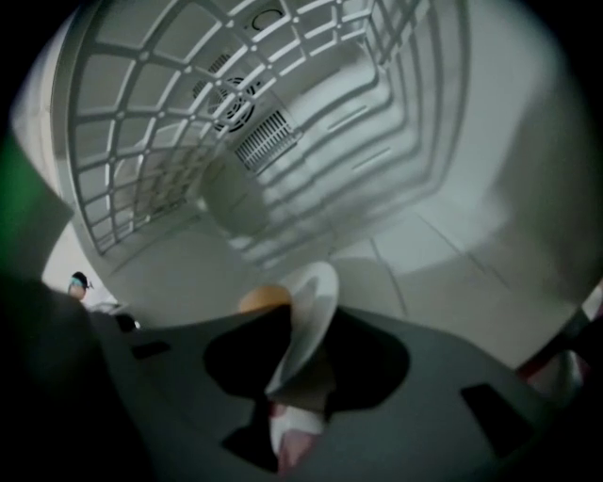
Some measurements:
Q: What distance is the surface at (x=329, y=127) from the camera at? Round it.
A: 6 inches
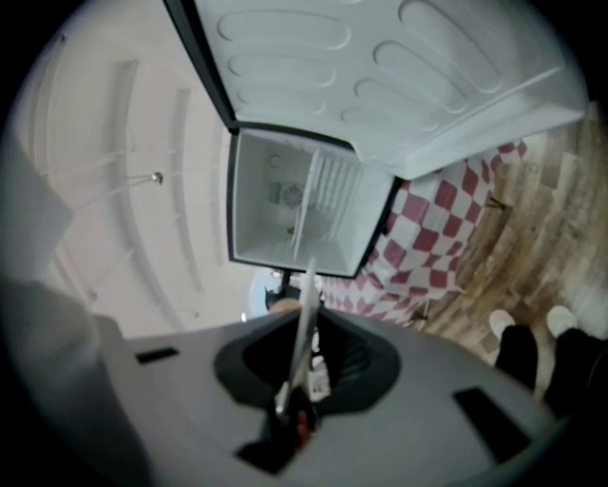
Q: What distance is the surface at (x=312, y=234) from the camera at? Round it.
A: 25 inches
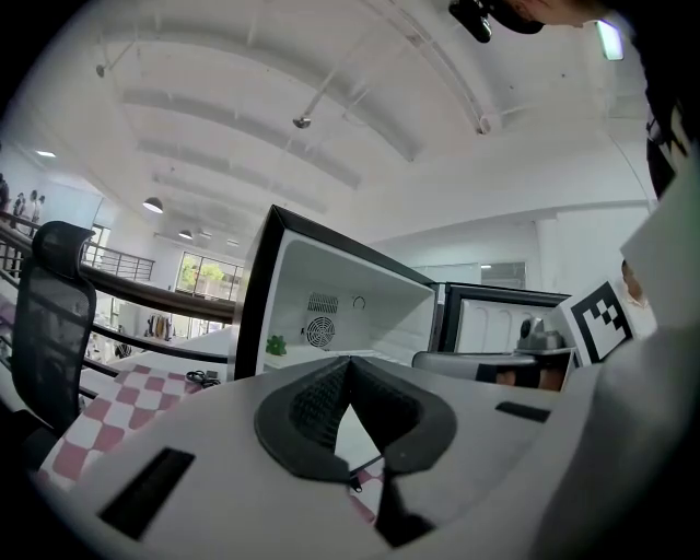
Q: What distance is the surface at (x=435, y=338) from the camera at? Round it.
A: 14 inches
